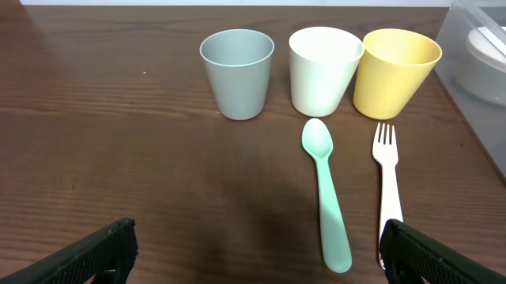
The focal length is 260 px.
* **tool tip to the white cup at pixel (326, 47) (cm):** 27.0
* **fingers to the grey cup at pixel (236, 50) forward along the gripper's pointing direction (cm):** 24.8
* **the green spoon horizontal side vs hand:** right
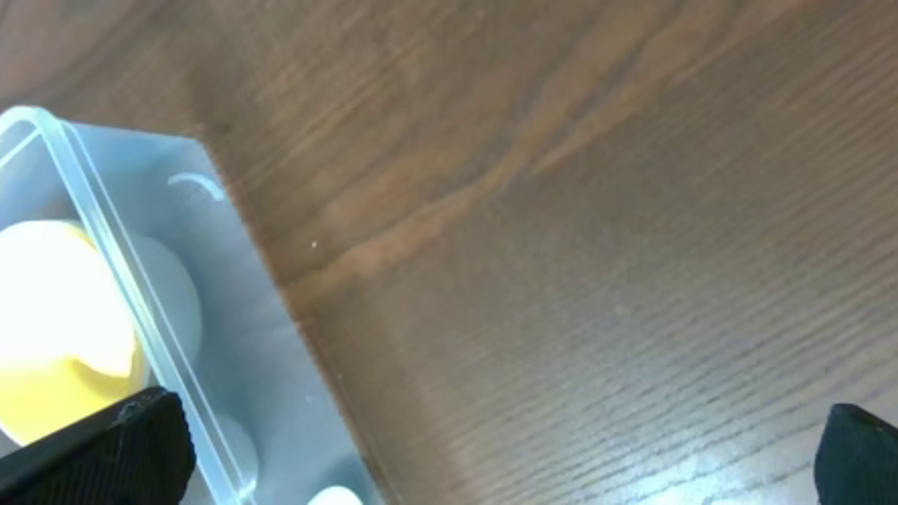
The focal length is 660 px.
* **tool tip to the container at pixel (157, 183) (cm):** 31.9
